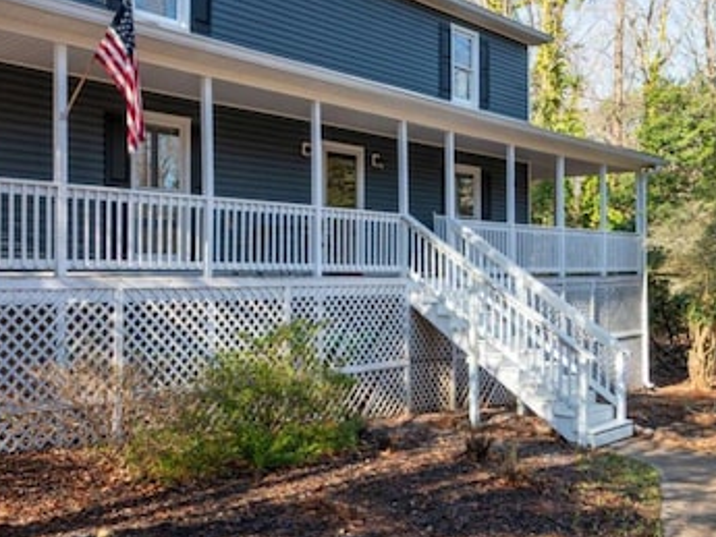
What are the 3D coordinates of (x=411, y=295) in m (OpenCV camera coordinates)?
(0.74, 0.37, 12.25)

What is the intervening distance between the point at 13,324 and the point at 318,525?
3.60m

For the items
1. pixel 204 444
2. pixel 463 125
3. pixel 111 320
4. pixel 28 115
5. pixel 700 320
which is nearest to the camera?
pixel 204 444

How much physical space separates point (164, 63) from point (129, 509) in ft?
16.9

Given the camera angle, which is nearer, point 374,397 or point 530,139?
point 374,397

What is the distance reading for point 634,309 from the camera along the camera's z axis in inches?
710

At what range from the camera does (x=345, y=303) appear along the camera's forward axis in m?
11.4

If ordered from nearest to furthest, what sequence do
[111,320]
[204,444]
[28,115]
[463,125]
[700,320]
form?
1. [204,444]
2. [111,320]
3. [28,115]
4. [463,125]
5. [700,320]

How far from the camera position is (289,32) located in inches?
551

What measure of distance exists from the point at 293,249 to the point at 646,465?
481 cm

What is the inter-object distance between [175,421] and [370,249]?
5.23m

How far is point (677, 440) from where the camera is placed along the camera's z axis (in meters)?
10.9

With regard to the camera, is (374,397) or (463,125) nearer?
(374,397)

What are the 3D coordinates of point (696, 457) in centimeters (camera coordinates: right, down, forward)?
(371, 207, 987)

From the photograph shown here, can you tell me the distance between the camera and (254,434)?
25.5 feet

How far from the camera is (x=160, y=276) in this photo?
9.14m

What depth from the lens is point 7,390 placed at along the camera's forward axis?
7753mm

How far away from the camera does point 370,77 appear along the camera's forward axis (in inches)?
610

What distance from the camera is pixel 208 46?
941cm

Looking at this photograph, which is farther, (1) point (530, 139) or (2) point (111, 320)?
(1) point (530, 139)

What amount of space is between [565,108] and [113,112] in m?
19.6

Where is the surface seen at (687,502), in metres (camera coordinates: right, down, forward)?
(2.83, 2.01, 7.73)

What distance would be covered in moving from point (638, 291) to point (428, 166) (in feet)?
17.3
